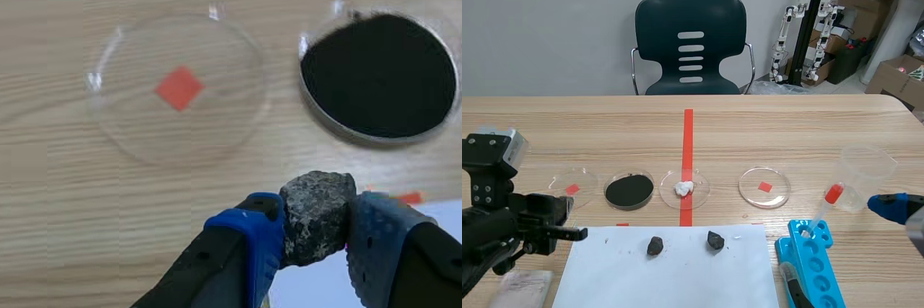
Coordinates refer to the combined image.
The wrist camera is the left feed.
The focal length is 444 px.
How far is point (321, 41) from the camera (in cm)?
23.2
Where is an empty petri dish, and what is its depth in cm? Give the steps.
Location: (175, 90)
Edge pixels: (92, 107), (265, 73)
Size in the image = √((265 − 92)² + (107 − 73)²) = 176 px
True size ≈ 9.0 cm
Depth = focal length × true size ÷ size in the image = 444 × 9.0 ÷ 176 = 22.7 cm
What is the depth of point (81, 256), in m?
0.202
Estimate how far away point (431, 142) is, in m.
0.221
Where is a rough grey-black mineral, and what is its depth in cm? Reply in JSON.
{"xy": [318, 216], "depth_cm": 14.0}
